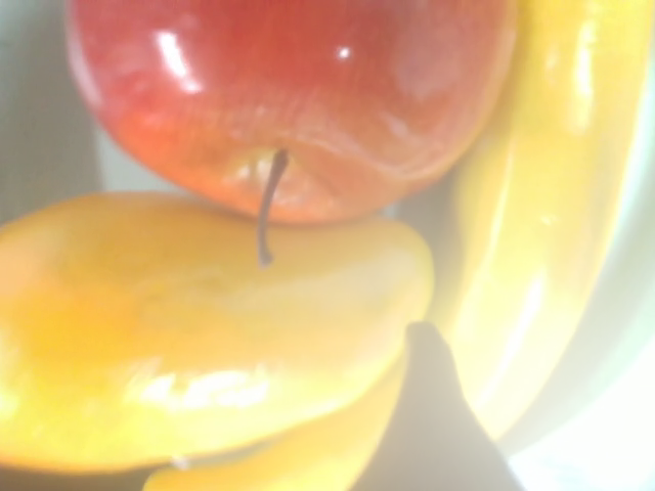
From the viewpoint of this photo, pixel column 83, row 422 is 12.6 centimeters away.
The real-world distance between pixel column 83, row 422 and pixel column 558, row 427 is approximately 14.4 centimeters.
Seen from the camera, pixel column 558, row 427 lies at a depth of 19.8 centimeters.
